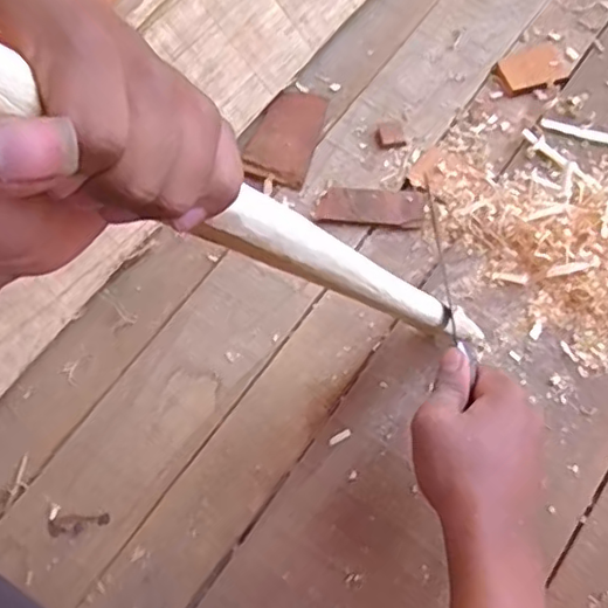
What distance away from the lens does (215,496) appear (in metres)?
0.501

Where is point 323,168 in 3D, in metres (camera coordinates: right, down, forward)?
(0.018, -0.118, 0.603)

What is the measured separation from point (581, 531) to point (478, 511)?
172mm

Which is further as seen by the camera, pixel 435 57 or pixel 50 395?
pixel 435 57

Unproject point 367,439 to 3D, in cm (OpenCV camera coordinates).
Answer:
(4.8, 10.3, 50.5)

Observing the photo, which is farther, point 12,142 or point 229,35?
point 229,35

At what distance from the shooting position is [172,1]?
55.9 cm

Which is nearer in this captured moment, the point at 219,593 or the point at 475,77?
the point at 219,593

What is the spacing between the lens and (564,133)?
607mm

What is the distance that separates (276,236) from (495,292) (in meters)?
0.322

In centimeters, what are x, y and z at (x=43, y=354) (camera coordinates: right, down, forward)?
(-20.3, 4.0, 53.8)

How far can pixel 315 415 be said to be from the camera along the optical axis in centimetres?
52.1

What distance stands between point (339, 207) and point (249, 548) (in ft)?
0.941

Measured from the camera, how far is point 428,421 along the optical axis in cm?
38.8

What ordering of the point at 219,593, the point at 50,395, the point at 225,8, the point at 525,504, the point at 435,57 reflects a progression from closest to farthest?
the point at 525,504
the point at 219,593
the point at 50,395
the point at 225,8
the point at 435,57

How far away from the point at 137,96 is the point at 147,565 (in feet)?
1.281

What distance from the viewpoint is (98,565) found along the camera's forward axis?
19.23 inches

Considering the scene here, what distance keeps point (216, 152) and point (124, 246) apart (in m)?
0.350

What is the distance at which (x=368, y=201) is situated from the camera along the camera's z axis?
584mm

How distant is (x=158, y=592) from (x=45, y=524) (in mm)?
98

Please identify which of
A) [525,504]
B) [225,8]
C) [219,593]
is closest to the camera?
[525,504]

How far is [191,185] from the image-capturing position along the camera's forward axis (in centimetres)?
21.2

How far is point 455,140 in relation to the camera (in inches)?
24.30
